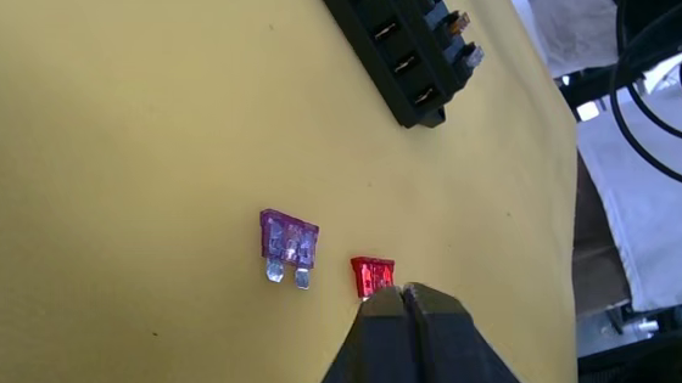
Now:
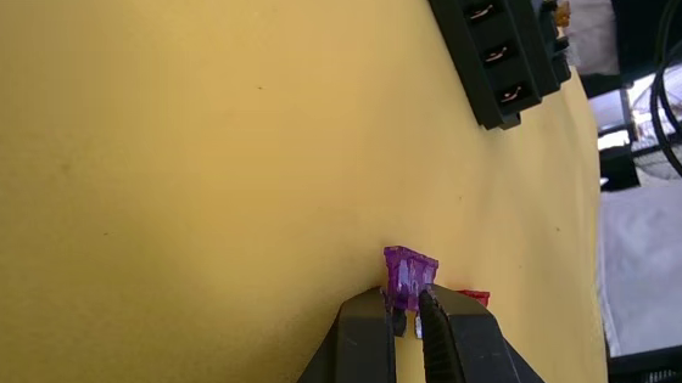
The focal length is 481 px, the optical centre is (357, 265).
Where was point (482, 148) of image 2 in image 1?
[404, 144]
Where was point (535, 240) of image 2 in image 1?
[473, 225]
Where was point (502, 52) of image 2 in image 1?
[408, 61]
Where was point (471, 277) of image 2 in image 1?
[380, 249]
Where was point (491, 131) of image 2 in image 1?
[412, 129]
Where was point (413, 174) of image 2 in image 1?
[309, 163]
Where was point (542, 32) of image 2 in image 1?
[437, 41]
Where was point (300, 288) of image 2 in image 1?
[179, 239]
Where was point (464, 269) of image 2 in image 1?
[367, 240]
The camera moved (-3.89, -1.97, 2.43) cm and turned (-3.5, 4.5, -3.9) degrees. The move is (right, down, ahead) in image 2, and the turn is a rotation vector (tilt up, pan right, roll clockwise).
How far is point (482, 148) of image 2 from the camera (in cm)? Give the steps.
Match in image 1: (404, 144)
Lens distortion: small
With the camera's turn undone = (404, 144) rotated by (3.5, -4.5, 3.9) degrees = (376, 115)
Shift in x = 376 − 482 = -106 px
Pixels from centre = 376 − 357 = 19 px
Depth = (focal length × move right − pixels from centre × move ahead) ÷ shift = (481 × (-3.89) − 19 × 2.43) ÷ (-106) = (-1871.09 − 46.17) ÷ (-106) = -1917.26 ÷ (-106) = 18.1 cm
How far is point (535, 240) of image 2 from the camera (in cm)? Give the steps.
Match in image 1: (473, 225)
Lens distortion: small
With the camera's turn undone = (473, 225) rotated by (3.5, -4.5, 3.9) degrees = (438, 203)
Shift in x = 438 − 535 = -97 px
Pixels from centre = 438 − 357 = 81 px
Depth = (focal length × move right − pixels from centre × move ahead) ÷ shift = (481 × (-3.89) − 81 × 2.43) ÷ (-97) = (-1871.09 − 196.83) ÷ (-97) = -2067.92 ÷ (-97) = 21.3 cm
